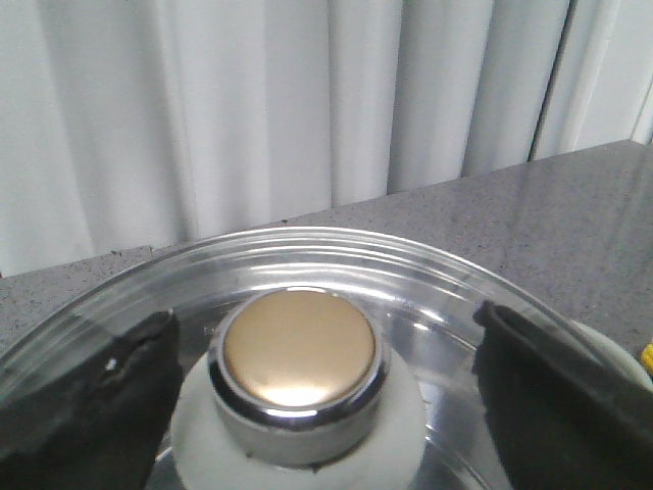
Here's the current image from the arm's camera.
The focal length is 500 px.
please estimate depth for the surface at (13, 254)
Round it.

~47cm

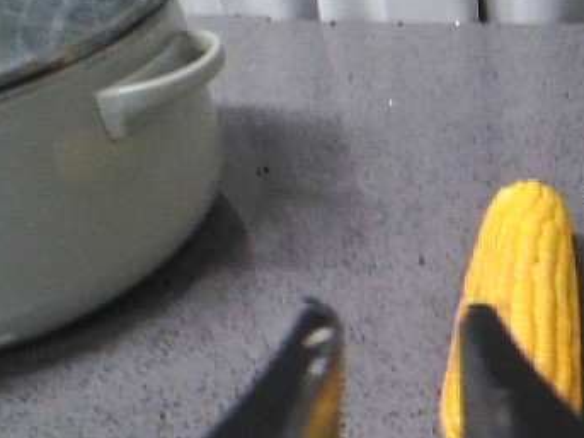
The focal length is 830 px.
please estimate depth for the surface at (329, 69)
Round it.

~65cm

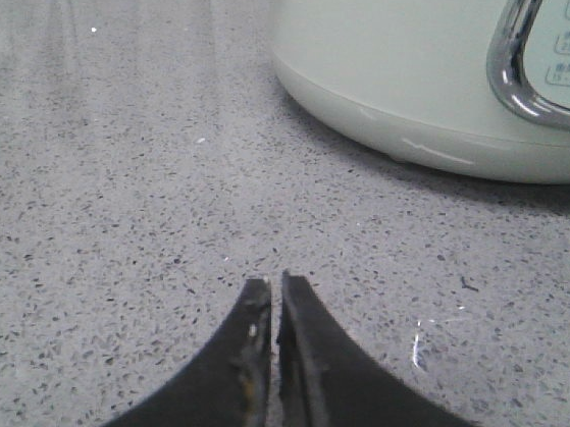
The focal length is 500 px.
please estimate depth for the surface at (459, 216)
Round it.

~24cm

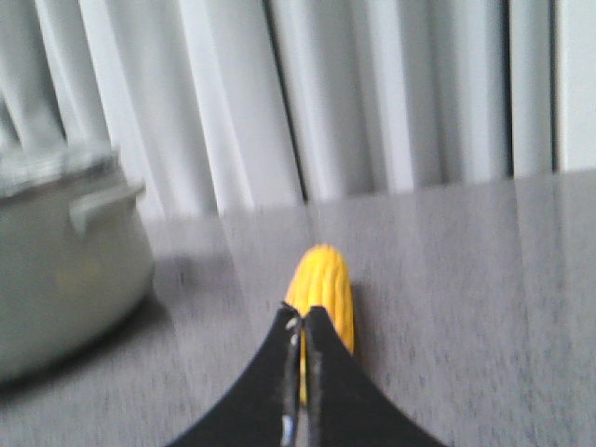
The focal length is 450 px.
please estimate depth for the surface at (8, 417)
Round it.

~32cm

